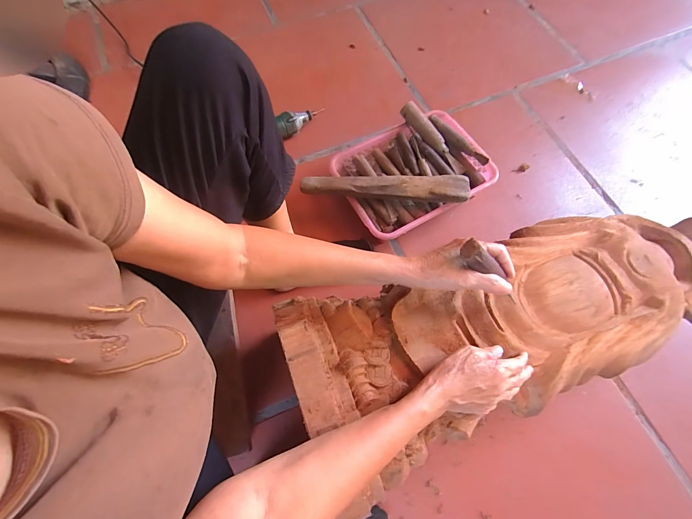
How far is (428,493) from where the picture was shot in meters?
0.543

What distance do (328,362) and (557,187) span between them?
0.709 m

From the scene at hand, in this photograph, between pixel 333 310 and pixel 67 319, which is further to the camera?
pixel 333 310

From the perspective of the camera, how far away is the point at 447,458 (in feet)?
1.848

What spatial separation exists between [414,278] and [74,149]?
33.7cm

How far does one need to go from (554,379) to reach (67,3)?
1.643 meters

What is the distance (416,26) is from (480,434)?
1.141m

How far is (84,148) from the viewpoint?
0.630 ft

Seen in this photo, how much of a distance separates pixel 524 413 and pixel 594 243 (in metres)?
0.310

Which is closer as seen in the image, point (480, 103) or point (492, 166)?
point (492, 166)

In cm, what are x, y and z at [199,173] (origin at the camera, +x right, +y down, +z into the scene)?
(-15.6, -9.2, 33.6)

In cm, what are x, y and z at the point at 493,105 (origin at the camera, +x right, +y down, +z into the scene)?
(40.7, -42.5, 86.9)

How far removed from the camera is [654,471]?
0.551m

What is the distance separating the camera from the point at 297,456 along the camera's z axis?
0.309 meters

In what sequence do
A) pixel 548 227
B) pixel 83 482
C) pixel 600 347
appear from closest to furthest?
pixel 83 482
pixel 600 347
pixel 548 227

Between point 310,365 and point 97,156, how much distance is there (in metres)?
0.308

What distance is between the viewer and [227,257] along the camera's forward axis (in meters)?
0.337

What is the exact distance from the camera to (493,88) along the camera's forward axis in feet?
2.902

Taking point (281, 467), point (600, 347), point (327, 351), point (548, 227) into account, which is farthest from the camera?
point (548, 227)

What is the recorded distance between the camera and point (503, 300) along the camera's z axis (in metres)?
0.479

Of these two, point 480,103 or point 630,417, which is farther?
point 480,103

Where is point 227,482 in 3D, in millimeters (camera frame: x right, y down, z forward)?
(-105, 198, 280)

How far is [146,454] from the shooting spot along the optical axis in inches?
8.52
